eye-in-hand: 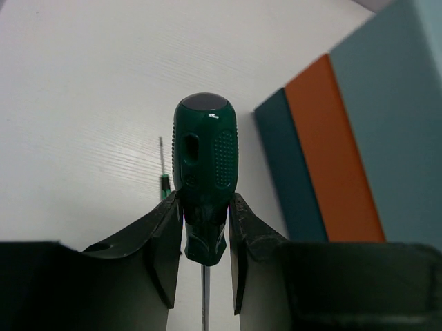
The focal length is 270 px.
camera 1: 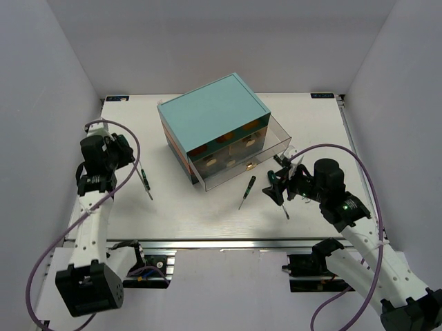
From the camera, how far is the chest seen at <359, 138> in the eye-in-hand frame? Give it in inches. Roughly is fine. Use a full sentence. Measured from the camera, the chest seen at <359, 138> in the eye-in-hand frame is 9 in away.
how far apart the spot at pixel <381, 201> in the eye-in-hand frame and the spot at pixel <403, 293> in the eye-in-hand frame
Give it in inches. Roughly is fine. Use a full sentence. The segment joining the spot at pixel <381, 201> in the eye-in-hand frame and the spot at pixel <403, 293> in the eye-in-hand frame has a length of 9 in.
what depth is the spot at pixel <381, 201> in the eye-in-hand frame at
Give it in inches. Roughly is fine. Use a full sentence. The spot at pixel <381, 201> in the eye-in-hand frame sits 9 in from the camera.
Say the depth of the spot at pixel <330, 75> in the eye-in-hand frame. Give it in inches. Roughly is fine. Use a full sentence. From the look of it, the spot at pixel <330, 75> in the eye-in-hand frame is 10 in from the camera.
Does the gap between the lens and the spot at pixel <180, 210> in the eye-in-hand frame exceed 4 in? yes
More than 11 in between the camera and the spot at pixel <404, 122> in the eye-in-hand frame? no
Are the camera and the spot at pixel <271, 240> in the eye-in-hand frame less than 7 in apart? yes
